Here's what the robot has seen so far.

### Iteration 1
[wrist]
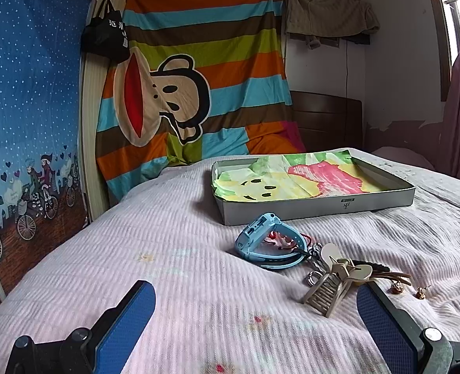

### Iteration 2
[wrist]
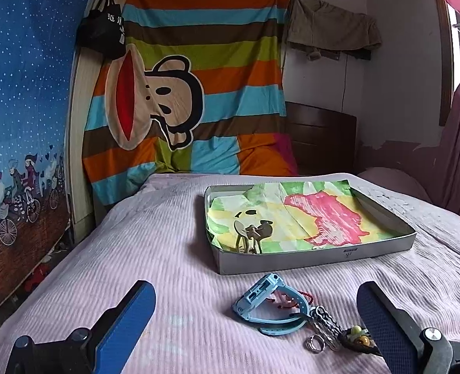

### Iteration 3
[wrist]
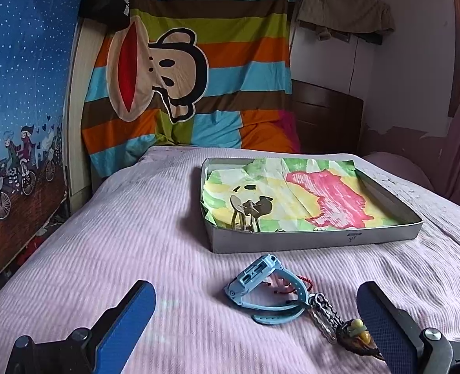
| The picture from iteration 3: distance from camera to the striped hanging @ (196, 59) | 143.0 centimeters |
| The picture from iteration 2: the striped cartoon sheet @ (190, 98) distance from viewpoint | 152.0 centimeters |
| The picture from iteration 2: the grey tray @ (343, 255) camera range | 30.1 centimeters |
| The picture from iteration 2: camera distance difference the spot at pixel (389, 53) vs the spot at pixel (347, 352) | 117.5 centimeters |
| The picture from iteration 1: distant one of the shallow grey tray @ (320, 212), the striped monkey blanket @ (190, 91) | The striped monkey blanket |
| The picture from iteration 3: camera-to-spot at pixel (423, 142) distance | 106.4 centimeters |
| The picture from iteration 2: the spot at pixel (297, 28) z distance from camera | 153.0 centimeters |
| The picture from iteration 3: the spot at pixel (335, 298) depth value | 21.3 centimeters |
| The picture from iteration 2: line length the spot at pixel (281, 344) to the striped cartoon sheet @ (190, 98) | 155.5 centimeters |
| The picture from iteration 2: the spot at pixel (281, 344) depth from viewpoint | 18.4 centimeters |
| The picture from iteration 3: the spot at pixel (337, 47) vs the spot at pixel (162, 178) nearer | The spot at pixel (162, 178) |
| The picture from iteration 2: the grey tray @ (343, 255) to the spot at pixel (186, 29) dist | 176.3 centimeters |
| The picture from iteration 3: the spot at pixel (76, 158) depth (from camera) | 118.7 centimeters |
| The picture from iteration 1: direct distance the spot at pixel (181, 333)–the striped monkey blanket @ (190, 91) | 163.2 centimeters |
